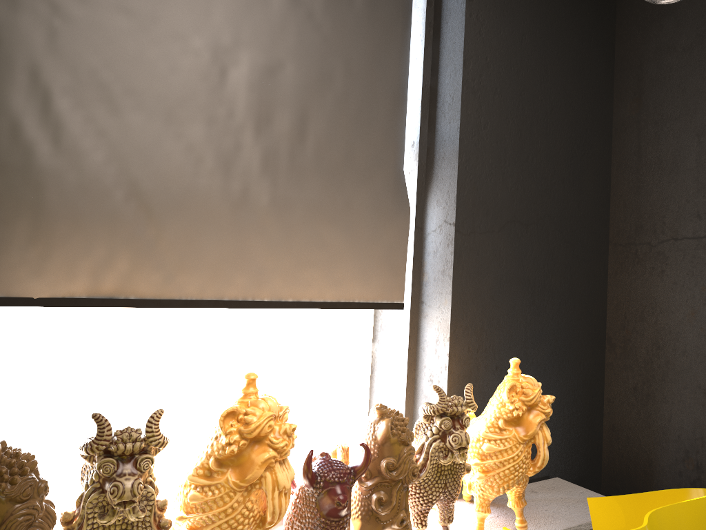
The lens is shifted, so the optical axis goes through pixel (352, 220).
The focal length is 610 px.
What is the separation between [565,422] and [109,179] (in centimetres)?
239

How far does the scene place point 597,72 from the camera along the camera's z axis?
3227 mm

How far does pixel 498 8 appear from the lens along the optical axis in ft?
9.27

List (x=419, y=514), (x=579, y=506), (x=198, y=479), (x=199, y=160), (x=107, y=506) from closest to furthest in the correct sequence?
(x=107, y=506) < (x=198, y=479) < (x=419, y=514) < (x=199, y=160) < (x=579, y=506)

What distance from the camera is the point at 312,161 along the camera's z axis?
2.51 m

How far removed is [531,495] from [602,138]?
1818 mm

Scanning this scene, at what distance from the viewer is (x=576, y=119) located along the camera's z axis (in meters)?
3.12

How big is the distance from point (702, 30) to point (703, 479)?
2093 millimetres

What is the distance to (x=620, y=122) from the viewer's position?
3257 millimetres

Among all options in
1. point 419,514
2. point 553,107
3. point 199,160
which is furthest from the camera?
point 553,107

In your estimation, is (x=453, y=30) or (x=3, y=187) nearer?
(x=3, y=187)

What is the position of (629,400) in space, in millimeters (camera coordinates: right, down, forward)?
(1395, 908, 3081)

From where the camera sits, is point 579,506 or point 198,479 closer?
point 198,479

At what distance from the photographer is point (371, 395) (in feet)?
9.70

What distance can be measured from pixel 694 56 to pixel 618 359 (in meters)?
1.55

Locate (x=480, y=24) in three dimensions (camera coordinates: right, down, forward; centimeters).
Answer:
(57, -89, 276)

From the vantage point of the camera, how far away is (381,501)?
6.16ft

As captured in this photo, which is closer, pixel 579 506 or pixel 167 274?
pixel 167 274

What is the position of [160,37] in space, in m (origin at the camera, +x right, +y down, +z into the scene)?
(-0.69, -0.65, 2.18)

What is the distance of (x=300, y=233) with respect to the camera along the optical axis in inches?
97.1

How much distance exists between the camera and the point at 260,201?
2.37 meters

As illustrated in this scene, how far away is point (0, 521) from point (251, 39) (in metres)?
1.76

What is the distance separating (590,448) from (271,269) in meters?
1.96
